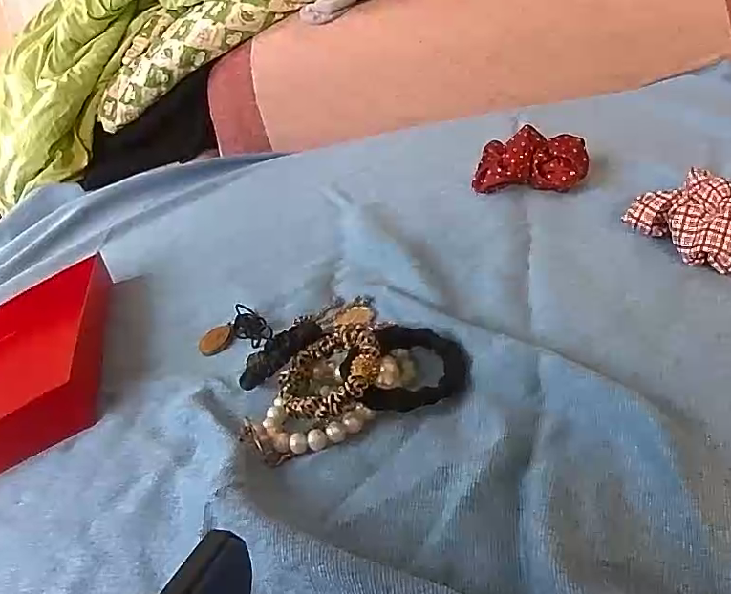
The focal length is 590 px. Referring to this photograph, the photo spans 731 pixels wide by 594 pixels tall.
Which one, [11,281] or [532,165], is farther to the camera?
[11,281]

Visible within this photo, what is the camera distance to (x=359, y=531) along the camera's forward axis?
215 millimetres

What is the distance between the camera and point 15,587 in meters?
0.24

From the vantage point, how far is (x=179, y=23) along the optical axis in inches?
30.97

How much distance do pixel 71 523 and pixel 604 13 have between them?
0.74m

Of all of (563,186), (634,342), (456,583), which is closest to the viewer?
(456,583)

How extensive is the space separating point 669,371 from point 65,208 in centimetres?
78.0

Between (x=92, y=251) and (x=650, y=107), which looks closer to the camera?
(x=650, y=107)

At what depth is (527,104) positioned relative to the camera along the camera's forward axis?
0.69 meters

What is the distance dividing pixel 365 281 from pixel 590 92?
460mm

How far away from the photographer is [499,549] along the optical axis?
18.9 centimetres

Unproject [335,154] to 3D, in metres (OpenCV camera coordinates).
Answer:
(-0.038, -0.164, 0.665)

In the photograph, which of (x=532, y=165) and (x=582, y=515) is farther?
(x=532, y=165)

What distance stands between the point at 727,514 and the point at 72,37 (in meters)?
1.01

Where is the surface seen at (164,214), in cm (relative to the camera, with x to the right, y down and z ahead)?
(-24.6, -10.3, 68.3)

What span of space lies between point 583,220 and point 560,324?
0.12m

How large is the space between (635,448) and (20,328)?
565 mm

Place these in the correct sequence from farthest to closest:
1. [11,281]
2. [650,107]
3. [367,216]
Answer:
[11,281] > [650,107] > [367,216]

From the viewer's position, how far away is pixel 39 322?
0.53 meters

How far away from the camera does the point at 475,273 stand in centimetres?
35.9

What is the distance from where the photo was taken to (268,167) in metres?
0.71

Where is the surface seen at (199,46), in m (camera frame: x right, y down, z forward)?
(-0.250, -0.357, 0.766)

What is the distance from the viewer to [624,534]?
0.17 m
